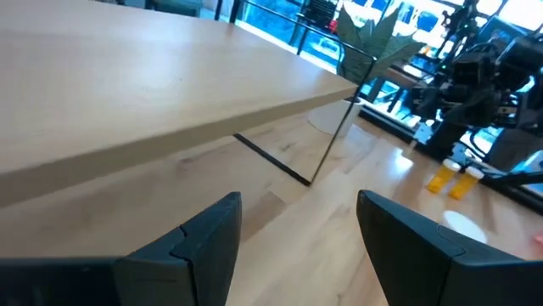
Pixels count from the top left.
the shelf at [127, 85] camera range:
13.4cm
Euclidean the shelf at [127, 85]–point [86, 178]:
5.9cm
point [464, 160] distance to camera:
63.4cm
